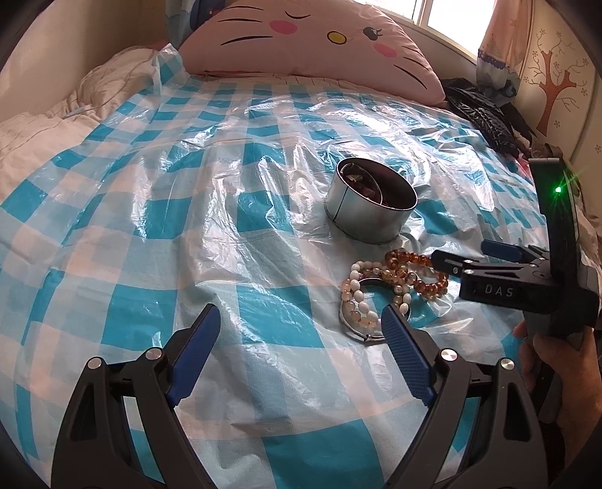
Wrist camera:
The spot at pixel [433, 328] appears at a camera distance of 167 millimeters.
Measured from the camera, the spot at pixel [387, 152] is 364 millimeters away.
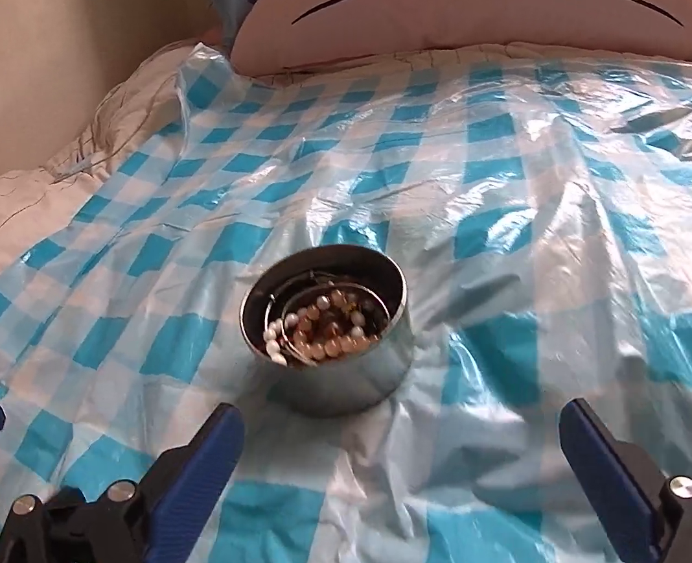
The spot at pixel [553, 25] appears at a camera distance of 567 millimeters.
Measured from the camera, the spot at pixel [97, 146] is 691 millimeters away.
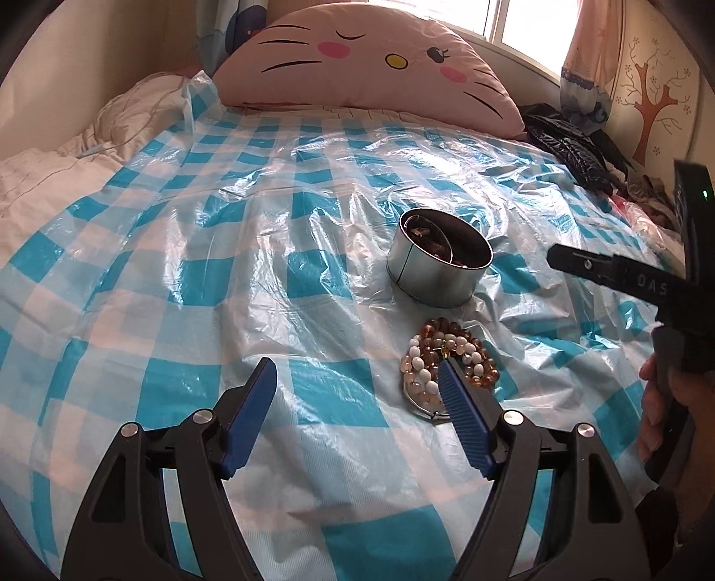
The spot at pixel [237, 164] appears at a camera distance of 400 millimeters.
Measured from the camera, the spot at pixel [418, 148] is 562 millimeters away.
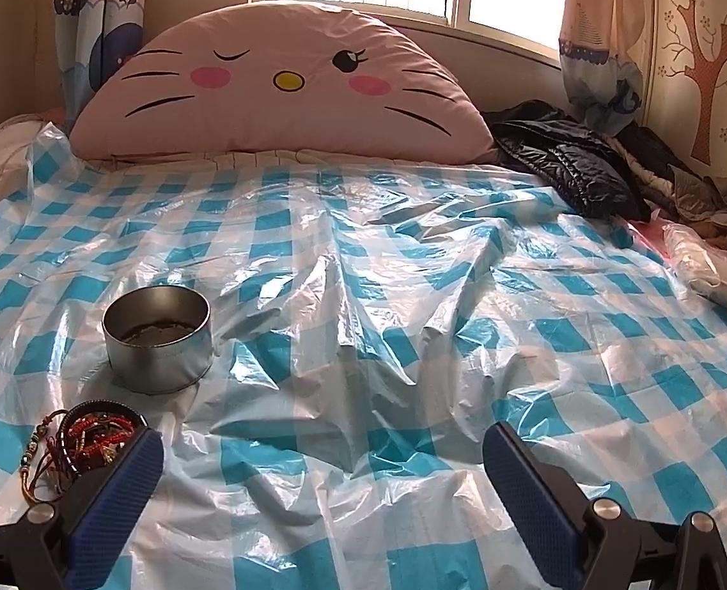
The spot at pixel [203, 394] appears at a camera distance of 282 millimeters.
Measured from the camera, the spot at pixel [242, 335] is 351 millimeters away.
